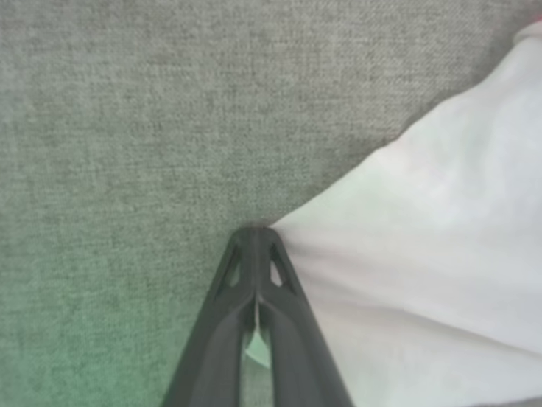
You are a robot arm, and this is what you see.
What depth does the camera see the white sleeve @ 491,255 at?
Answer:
Maybe 9.2 cm.
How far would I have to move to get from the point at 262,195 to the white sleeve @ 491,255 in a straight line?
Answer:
I get 5.9 cm.
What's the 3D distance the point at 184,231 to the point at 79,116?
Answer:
Somewhere around 3.6 cm.
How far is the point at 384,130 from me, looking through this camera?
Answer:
I'd estimate 9.1 cm.
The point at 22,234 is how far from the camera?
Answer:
8.3 cm from the camera.
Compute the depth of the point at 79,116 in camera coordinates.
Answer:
The point at 79,116 sits about 8.1 cm away.
